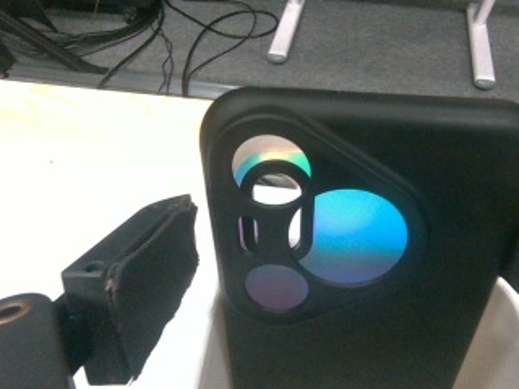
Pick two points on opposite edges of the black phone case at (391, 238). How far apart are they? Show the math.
Real size ~ 6.8 cm
Endpoints: (214, 238), (514, 238)
Apparent size = 514 - 214 = 300 px
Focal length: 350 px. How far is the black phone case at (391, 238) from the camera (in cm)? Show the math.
Distance = focal length * real size / apparent size = 350 * 6.8 / 300 = 7.9 cm
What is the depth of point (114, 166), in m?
0.255
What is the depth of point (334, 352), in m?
0.096
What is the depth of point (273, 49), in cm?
130.4
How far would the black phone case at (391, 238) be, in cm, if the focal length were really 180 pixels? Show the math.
Distance = focal length * real size / apparent size = 180 * 6.8 / 300 = 4.1 cm
